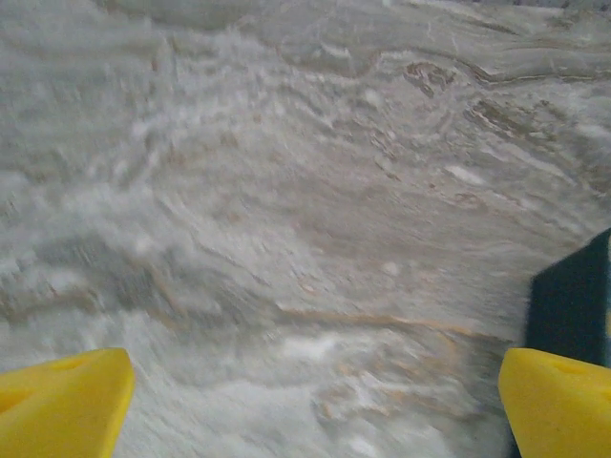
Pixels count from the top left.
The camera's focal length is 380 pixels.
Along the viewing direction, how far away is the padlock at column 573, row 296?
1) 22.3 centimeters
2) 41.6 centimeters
1
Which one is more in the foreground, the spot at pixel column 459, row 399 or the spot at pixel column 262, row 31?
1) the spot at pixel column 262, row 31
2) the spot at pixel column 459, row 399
2
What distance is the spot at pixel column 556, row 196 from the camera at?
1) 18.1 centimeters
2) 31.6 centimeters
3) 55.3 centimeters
2
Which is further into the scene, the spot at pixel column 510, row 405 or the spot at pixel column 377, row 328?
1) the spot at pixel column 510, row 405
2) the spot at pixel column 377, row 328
2
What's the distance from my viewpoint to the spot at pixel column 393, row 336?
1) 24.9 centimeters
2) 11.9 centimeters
1
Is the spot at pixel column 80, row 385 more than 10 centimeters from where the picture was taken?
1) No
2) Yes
1
